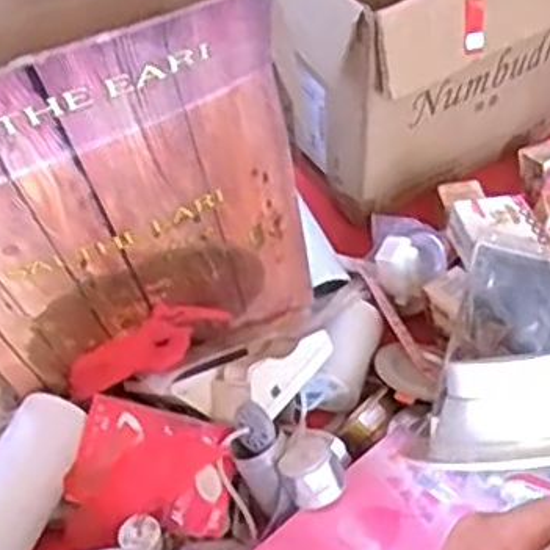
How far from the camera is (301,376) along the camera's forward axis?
87.4cm

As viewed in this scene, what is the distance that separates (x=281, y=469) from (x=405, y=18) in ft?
1.502

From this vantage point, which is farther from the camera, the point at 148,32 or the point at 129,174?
the point at 129,174

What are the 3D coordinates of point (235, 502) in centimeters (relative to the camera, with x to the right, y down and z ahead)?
(-3.7, 21.5, 86.5)

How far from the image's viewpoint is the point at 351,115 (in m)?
0.999

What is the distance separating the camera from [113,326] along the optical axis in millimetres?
834

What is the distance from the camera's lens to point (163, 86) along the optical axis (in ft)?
1.993

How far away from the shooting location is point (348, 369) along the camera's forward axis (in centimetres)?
93.6

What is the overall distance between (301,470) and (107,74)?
0.402 metres

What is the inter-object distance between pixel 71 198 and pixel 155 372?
0.910 ft

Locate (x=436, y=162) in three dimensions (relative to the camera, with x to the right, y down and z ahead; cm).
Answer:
(20.0, -14.0, 110.9)

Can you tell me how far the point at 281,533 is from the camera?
81.7cm

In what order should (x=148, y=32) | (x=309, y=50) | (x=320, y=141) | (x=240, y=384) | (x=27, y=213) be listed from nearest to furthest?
(x=148, y=32) → (x=27, y=213) → (x=240, y=384) → (x=309, y=50) → (x=320, y=141)

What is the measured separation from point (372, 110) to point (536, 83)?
27.1 cm

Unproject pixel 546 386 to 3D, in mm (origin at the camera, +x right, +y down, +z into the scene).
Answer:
(228, 94, 752)

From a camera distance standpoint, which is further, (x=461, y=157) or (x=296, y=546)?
(x=461, y=157)

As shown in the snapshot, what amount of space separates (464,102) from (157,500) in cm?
57.4

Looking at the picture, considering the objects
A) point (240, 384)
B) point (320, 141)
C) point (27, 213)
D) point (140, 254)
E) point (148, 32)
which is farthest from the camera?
point (320, 141)

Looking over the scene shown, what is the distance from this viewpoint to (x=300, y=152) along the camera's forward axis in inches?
46.09

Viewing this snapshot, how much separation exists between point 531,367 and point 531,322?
0.114 m

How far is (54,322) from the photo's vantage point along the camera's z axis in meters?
0.809

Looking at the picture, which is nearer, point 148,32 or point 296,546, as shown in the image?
point 148,32

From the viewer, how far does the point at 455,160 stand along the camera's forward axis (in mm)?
1130
